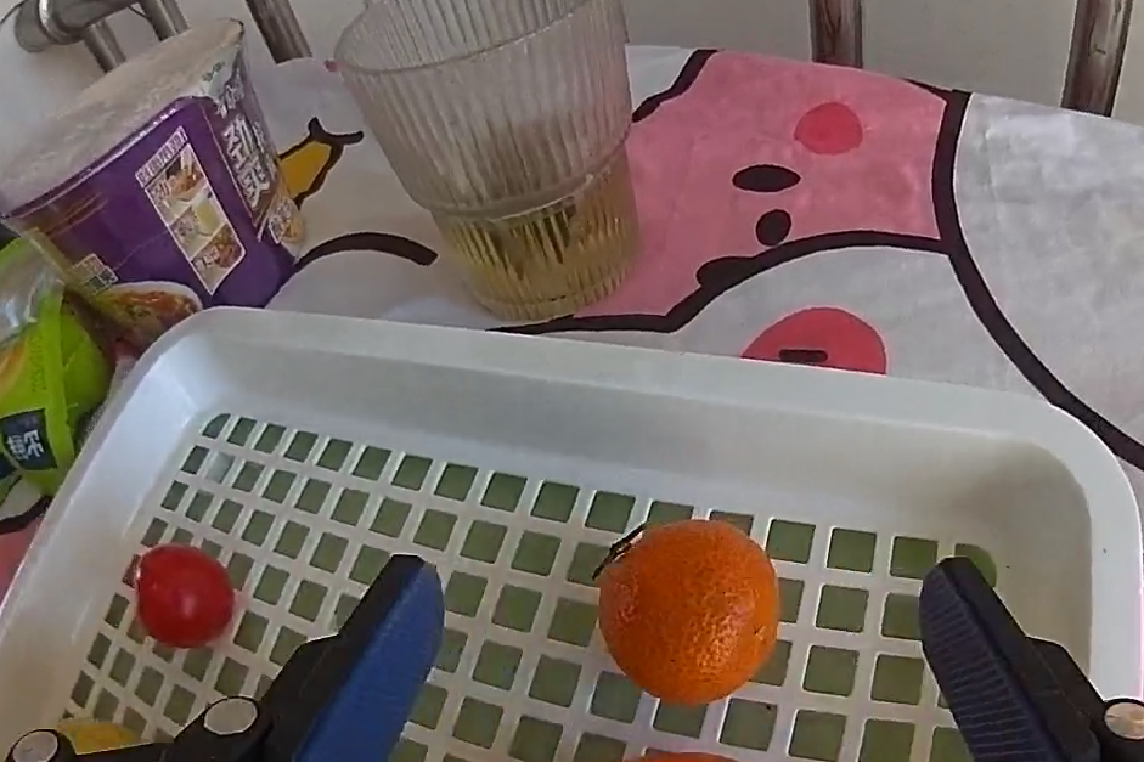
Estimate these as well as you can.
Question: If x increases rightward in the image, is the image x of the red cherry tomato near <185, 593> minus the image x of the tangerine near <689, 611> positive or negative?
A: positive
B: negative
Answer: B

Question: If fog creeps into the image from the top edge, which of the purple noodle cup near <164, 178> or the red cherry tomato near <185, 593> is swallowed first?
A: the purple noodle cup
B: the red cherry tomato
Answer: A

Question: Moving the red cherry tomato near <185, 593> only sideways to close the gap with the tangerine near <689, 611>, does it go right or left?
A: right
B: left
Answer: A

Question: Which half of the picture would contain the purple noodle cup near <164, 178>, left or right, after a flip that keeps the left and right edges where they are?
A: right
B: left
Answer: B

